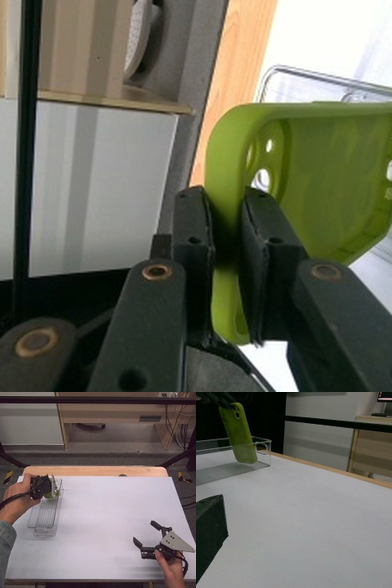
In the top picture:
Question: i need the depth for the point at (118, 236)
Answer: 1.524 metres

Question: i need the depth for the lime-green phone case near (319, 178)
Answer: 0.144 metres

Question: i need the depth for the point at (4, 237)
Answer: 1.273 metres

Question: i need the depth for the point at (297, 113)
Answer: 0.096 metres

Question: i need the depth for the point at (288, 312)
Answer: 0.074 metres

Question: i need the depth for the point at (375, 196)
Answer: 0.188 metres

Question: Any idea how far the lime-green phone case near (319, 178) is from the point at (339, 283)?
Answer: 0.086 metres

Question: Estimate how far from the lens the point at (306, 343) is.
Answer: 0.065 metres

